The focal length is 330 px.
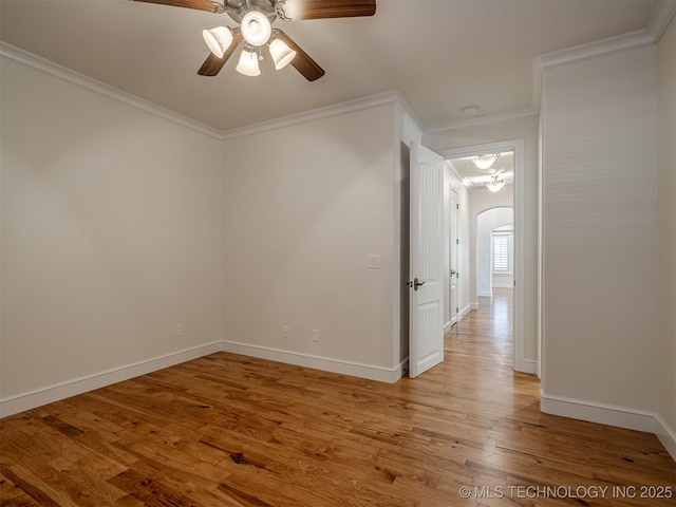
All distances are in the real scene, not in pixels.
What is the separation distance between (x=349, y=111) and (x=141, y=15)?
1.89 metres

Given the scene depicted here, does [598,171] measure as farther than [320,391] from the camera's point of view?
No

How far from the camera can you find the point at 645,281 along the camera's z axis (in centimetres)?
232

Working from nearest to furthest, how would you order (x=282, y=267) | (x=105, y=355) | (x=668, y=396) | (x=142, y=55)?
(x=668, y=396), (x=142, y=55), (x=105, y=355), (x=282, y=267)

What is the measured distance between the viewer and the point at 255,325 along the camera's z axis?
407 centimetres

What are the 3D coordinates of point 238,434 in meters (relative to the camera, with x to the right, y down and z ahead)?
(-0.68, 1.24, 2.27)

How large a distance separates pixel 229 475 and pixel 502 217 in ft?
39.7

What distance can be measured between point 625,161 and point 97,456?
4.03 metres

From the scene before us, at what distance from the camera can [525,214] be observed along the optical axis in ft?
11.6

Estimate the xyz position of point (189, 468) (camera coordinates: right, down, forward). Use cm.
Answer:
(-85, 124, 190)

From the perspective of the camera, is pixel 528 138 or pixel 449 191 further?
pixel 449 191

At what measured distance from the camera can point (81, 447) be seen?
6.93 feet

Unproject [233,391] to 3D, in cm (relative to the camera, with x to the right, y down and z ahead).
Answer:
(-94, 125, 300)

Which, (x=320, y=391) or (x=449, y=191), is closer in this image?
(x=320, y=391)

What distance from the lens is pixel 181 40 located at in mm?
2424

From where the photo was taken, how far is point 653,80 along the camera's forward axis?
7.63 ft

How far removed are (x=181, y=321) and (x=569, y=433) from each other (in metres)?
3.77

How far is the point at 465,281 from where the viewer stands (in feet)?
23.1

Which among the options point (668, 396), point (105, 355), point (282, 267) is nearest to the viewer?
point (668, 396)

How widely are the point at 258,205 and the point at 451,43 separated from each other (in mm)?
2606

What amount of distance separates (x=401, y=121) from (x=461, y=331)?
12.0ft

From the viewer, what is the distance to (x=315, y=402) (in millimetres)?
2756

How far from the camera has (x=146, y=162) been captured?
11.3 ft
